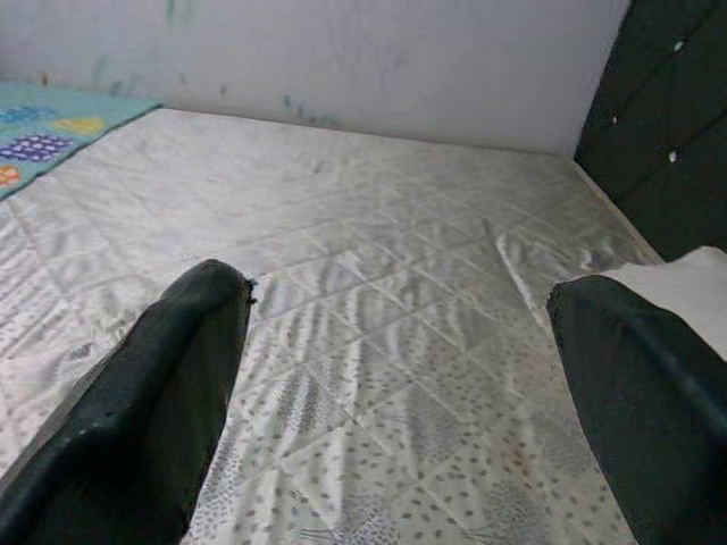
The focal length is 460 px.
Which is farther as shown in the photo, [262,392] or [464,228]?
[464,228]

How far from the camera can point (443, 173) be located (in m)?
1.11

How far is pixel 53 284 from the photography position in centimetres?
63.5

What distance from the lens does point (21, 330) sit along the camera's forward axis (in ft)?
1.84

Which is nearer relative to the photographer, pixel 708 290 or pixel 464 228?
pixel 708 290

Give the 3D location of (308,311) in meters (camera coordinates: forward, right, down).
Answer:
(0.647, -0.079, 0.058)

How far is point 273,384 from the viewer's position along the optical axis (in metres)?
0.53

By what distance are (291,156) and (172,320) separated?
3.529ft

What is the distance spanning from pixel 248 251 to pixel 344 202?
0.836 ft

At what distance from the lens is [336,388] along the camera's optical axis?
1.770 feet

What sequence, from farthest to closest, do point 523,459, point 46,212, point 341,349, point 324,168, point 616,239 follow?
point 324,168, point 616,239, point 46,212, point 341,349, point 523,459

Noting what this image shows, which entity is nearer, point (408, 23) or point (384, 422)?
point (384, 422)

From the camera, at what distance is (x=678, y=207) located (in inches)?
33.56

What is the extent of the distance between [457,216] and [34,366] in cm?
72.8

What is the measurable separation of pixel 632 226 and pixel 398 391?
0.71 meters

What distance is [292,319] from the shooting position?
62.9cm

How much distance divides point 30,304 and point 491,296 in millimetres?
643

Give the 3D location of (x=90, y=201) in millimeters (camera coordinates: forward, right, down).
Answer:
(833, -494, -123)

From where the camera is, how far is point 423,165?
1.14 m

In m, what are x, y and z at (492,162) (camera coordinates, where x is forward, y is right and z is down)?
(1.203, 0.330, -0.277)

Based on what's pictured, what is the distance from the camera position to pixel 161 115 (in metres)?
1.24

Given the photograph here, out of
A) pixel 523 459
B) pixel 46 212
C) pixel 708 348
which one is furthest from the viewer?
pixel 46 212

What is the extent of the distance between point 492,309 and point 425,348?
0.15m
